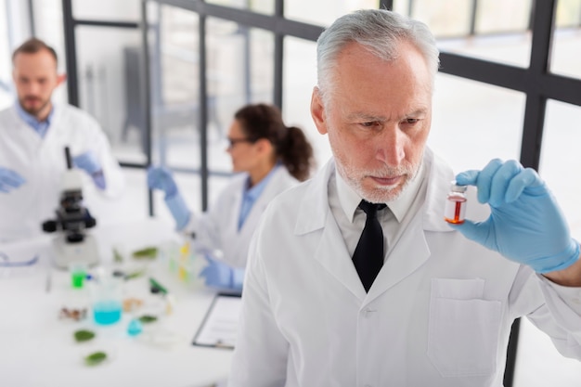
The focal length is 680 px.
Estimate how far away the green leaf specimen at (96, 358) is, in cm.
233.2
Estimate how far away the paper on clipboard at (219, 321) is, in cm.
257.8
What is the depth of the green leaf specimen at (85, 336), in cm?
246.3
